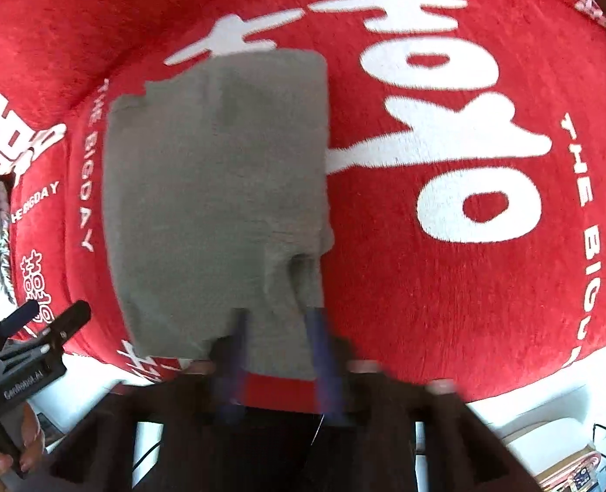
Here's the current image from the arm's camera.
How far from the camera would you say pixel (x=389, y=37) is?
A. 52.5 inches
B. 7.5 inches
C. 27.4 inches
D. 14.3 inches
B
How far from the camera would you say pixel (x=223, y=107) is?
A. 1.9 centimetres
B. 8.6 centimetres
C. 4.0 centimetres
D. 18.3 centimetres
D
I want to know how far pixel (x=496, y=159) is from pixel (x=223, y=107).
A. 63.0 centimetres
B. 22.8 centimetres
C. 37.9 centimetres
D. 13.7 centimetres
B
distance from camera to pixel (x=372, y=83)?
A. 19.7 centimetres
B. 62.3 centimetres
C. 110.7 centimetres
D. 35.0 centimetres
A
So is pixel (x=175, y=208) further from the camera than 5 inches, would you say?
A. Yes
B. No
A
